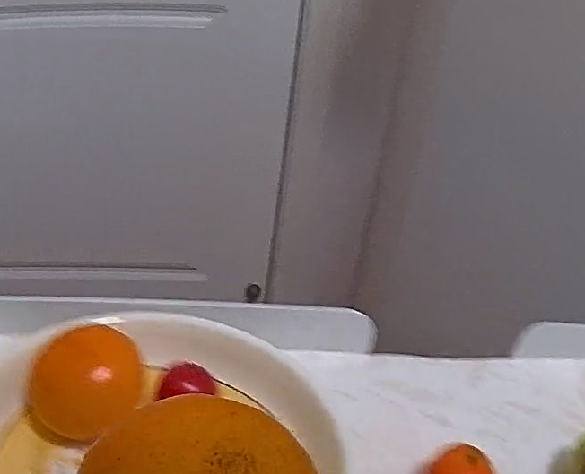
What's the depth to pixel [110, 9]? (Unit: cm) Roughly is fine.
111

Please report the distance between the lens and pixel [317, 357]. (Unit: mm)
408

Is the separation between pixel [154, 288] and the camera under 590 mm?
no

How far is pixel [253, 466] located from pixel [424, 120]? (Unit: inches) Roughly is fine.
41

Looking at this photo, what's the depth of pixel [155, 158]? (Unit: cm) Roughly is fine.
127

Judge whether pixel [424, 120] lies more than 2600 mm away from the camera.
no

